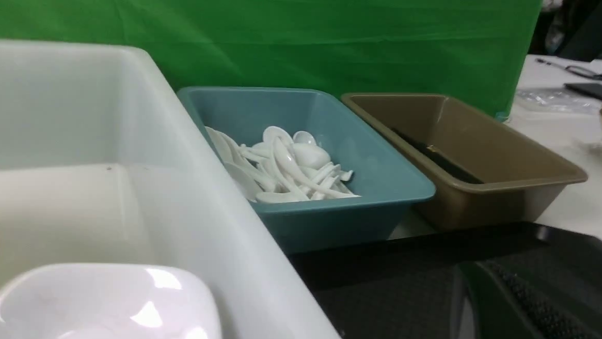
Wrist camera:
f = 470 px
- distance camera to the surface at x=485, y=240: 21.8 inches
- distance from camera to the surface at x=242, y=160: 22.8 inches
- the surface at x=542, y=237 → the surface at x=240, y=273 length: 18.0 inches
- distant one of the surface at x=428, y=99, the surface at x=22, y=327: The surface at x=428, y=99
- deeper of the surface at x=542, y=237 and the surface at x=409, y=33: The surface at x=409, y=33
